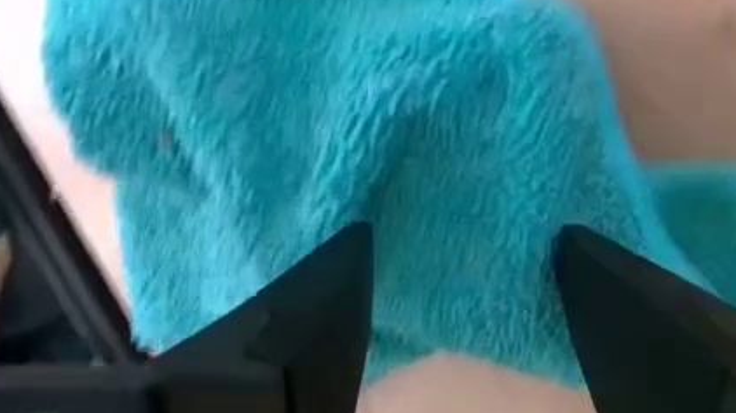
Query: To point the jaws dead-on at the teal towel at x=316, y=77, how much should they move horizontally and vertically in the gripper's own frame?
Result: Left: 0.035 m, then up: 0.027 m.
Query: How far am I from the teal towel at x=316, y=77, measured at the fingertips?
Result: 0.051 m.
